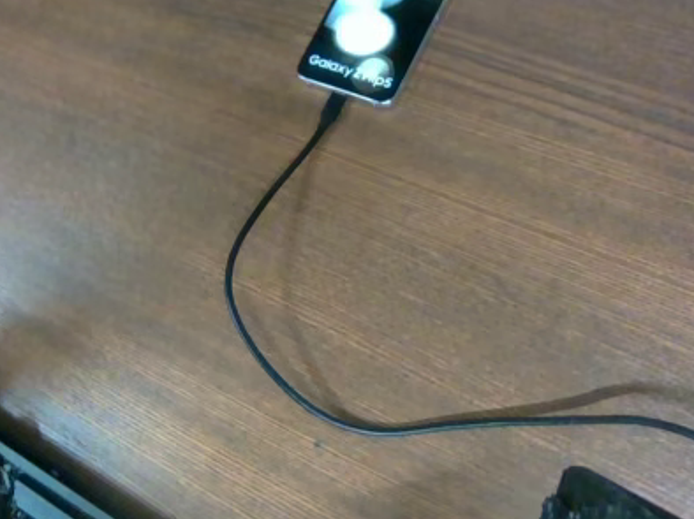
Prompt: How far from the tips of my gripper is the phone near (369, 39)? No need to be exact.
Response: around 35 centimeters

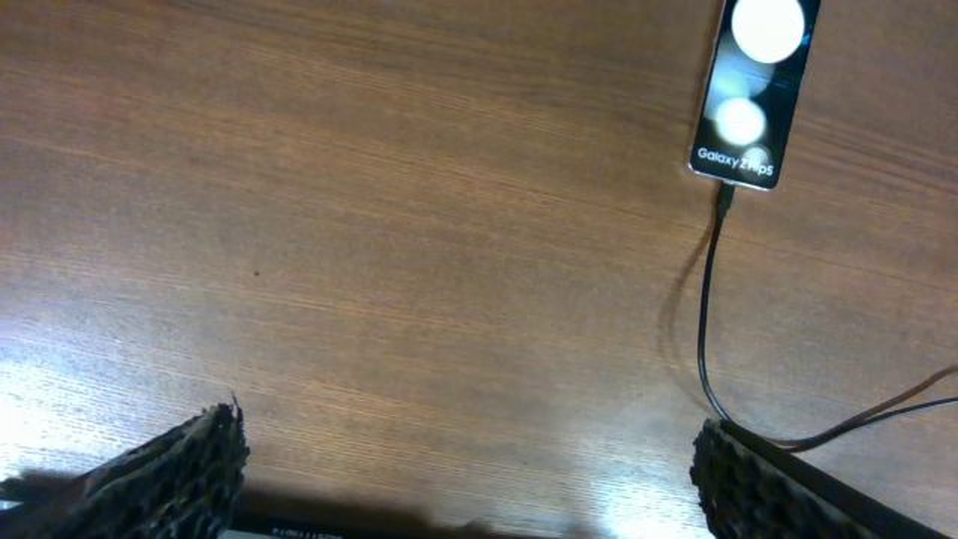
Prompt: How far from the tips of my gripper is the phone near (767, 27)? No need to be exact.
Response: around 40 centimeters

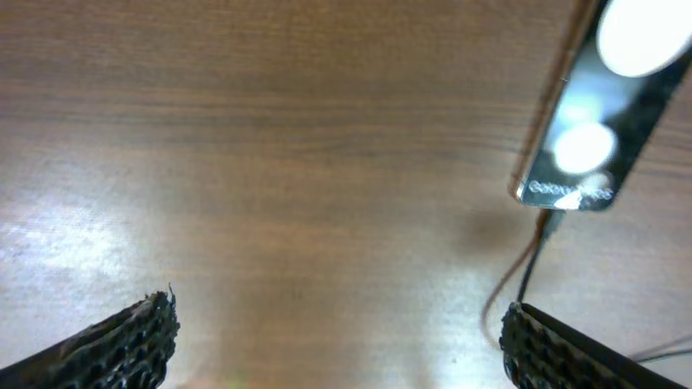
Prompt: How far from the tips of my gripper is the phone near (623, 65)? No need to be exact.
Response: around 22 centimeters

